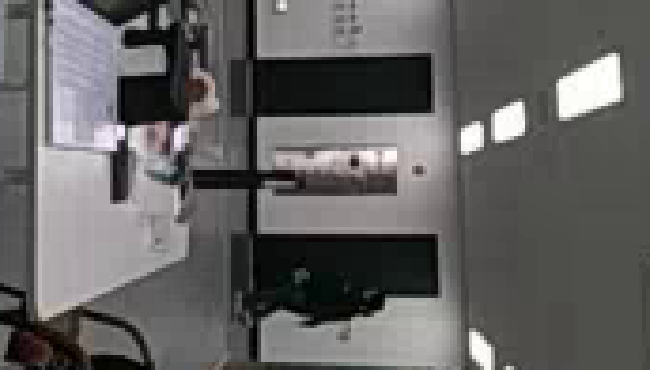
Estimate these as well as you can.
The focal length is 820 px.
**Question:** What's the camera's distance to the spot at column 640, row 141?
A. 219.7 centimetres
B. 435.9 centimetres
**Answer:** B

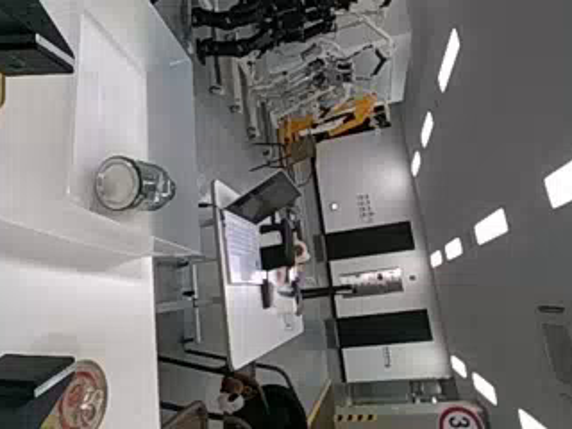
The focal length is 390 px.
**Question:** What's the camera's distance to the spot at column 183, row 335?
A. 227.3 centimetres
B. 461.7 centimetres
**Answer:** A

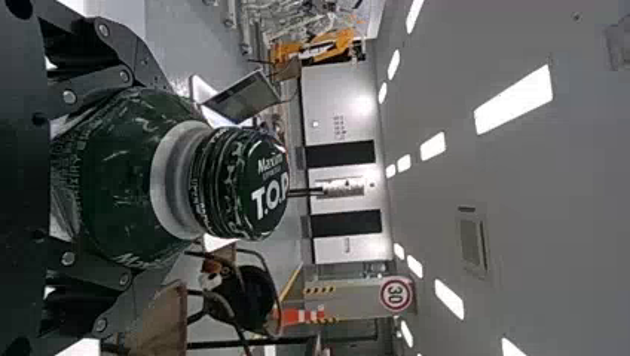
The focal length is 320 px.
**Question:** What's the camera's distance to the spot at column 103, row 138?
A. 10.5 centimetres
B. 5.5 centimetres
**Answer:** A

